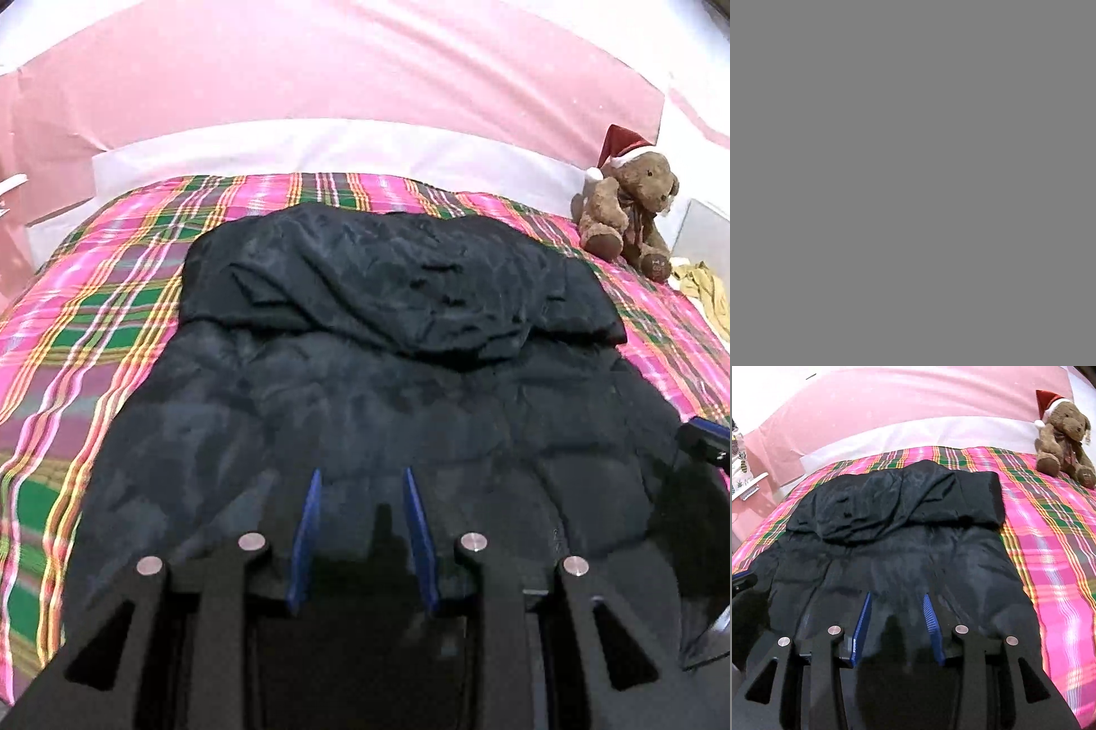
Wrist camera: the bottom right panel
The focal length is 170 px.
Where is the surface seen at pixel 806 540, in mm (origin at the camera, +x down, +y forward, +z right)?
(-15, 286, -207)

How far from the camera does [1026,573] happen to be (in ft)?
0.695

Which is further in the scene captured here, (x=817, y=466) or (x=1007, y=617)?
(x=817, y=466)

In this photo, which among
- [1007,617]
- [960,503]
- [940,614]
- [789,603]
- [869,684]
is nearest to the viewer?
[940,614]

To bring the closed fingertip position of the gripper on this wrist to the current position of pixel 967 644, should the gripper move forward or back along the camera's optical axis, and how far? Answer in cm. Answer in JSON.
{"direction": "back", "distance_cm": 6.3}

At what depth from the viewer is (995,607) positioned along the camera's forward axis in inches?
5.84

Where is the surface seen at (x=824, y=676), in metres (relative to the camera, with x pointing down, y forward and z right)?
(0.046, 0.043, -0.031)

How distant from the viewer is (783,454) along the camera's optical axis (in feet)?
2.712

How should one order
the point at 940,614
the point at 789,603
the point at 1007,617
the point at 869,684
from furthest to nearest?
the point at 789,603 > the point at 1007,617 > the point at 869,684 > the point at 940,614

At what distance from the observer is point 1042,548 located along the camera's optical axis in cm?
23.9

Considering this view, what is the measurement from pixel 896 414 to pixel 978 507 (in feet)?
2.403

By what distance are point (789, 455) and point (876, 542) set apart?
1.160 m

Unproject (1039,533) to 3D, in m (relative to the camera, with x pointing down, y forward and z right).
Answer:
(-0.029, 0.265, 0.240)

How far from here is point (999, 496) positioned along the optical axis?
0.286m

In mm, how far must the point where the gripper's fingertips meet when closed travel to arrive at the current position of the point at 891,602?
48

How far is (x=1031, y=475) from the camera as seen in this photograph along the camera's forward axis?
18.60 inches

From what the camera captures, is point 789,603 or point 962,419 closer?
point 789,603

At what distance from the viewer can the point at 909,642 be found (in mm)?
142

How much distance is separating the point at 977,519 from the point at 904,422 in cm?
72.9

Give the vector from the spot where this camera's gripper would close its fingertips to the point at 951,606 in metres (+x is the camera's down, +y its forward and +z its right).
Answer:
(0.017, 0.036, 0.050)

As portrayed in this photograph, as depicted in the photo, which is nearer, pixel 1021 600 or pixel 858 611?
pixel 858 611

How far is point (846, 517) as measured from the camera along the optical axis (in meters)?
0.264

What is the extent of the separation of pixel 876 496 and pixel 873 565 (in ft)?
0.422

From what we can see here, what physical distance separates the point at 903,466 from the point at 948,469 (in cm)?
35.3

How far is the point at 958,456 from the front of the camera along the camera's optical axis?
635 millimetres

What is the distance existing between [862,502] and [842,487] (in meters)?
0.080

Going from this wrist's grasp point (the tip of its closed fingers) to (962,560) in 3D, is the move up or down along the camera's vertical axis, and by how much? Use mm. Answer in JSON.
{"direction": "up", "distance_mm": 26}
